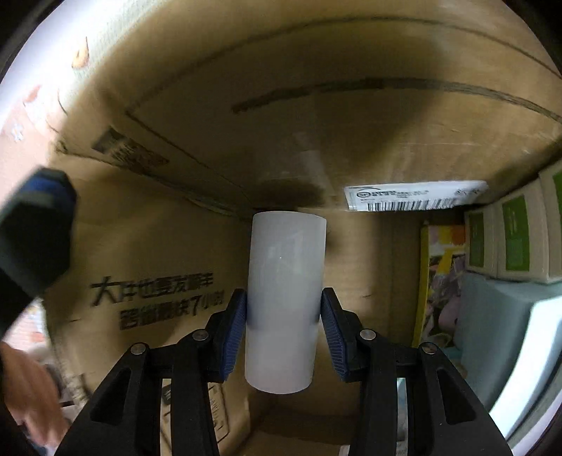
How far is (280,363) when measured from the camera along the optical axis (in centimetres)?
10.1

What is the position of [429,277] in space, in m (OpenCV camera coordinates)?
(0.106, 0.030, 0.125)

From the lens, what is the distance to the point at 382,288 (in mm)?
154

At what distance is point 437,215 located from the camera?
13.1cm

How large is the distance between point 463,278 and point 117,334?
0.21 meters

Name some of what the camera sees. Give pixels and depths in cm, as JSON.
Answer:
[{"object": "cardboard box", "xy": [158, 245], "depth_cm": 10.1}, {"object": "paper roll", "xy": [282, 301], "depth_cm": 10.0}]

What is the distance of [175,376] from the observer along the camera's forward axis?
51 millimetres

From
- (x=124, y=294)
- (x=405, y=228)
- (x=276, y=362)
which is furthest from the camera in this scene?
(x=405, y=228)

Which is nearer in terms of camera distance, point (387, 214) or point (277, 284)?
point (277, 284)

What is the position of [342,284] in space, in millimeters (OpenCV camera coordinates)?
(50, 40, 168)

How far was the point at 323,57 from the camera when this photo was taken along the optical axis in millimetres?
31

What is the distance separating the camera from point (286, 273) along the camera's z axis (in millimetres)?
101

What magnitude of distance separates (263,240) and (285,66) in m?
0.08

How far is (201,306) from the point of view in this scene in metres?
0.13

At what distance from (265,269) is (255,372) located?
0.205 feet

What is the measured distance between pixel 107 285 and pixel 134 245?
0.080ft

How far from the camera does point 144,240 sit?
0.307ft

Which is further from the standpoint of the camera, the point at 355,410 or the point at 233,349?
the point at 355,410
